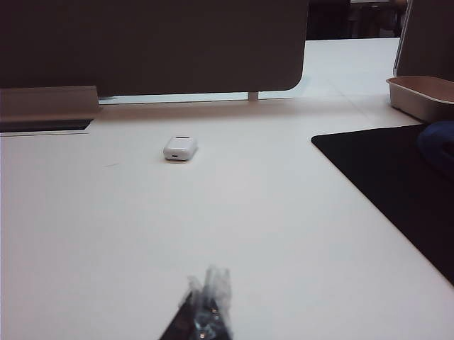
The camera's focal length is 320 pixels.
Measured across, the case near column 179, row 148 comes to 5.3 centimeters.
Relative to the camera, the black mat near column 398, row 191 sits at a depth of 39.5 centimeters.
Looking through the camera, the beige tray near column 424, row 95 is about 54.9 centimeters away.
